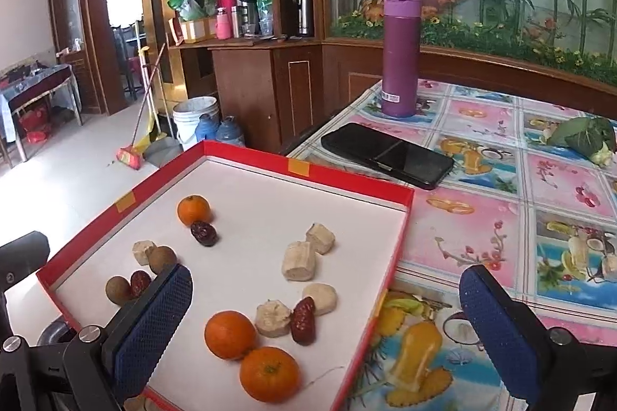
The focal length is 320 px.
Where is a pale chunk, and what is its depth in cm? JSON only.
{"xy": [300, 257], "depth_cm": 23.2}
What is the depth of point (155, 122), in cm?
213.1
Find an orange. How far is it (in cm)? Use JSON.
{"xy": [271, 375], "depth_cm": 14.8}
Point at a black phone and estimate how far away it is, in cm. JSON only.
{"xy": [391, 155], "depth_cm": 39.5}
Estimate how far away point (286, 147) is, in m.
0.427
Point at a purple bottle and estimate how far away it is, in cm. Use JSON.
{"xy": [402, 1], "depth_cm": 43.2}
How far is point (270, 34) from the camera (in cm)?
155.0
